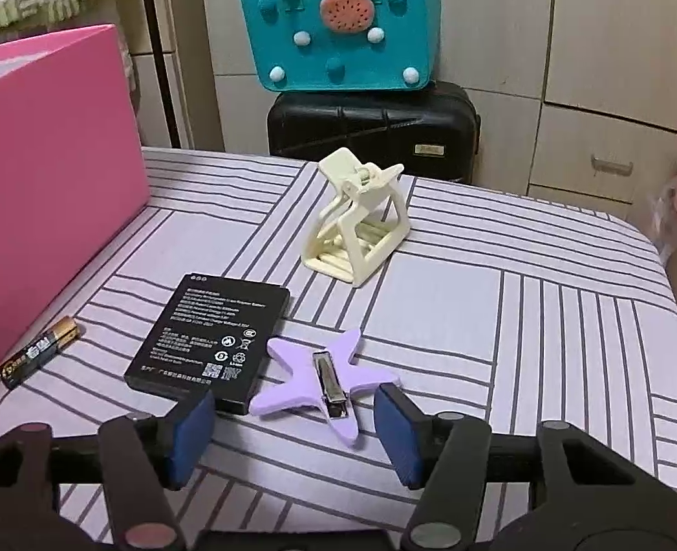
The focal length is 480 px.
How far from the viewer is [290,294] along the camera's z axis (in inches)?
8.56

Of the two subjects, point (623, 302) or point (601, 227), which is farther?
point (601, 227)

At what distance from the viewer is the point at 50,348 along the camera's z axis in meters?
0.180

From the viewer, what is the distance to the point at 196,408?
0.362 ft

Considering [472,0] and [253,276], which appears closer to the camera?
[253,276]

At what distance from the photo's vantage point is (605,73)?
789mm

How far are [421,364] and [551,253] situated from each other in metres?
0.112

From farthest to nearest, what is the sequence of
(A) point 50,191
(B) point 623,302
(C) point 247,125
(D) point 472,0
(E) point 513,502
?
(C) point 247,125
(D) point 472,0
(B) point 623,302
(A) point 50,191
(E) point 513,502

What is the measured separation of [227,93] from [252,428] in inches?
39.65

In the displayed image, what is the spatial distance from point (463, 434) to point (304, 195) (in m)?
0.214

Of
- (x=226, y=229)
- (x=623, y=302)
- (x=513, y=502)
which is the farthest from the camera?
(x=226, y=229)

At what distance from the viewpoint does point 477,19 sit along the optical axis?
0.802 m

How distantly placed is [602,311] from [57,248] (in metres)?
0.268

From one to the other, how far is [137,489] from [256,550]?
0.022 metres

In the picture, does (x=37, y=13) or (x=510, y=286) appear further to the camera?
(x=37, y=13)

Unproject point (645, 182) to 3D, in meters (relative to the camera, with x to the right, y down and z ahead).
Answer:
(0.684, -0.206, 0.896)

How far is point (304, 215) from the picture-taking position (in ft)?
0.871

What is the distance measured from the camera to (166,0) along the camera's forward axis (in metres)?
1.009

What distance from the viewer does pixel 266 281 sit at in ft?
0.733

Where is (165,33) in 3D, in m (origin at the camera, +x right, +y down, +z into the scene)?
(-0.429, -0.627, 1.071)

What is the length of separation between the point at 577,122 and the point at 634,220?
0.251 metres

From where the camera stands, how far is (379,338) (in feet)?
0.649

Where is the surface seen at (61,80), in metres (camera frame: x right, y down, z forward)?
(-0.126, -0.092, 0.184)
